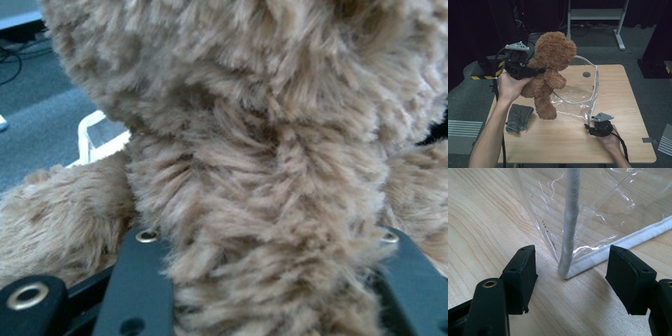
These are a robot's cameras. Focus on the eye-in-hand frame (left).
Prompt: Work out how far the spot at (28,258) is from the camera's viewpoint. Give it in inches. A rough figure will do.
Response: 3 in

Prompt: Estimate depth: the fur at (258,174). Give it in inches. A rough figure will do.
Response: 3 in

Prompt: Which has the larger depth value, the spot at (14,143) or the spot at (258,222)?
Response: the spot at (14,143)

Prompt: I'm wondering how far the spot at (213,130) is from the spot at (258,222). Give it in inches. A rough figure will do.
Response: 1 in

